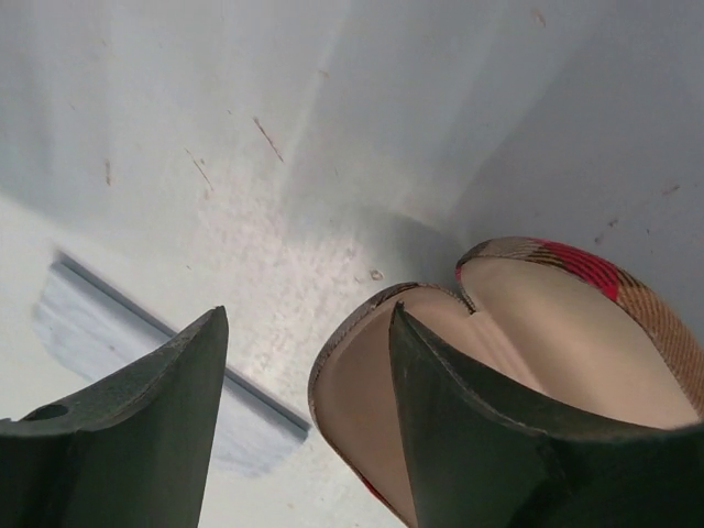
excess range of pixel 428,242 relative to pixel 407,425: 1.2 inches
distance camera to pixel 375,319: 5.7 inches
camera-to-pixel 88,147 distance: 6.4 inches
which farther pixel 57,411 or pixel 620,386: pixel 620,386
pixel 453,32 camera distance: 4.8 inches
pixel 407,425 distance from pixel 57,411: 3.2 inches
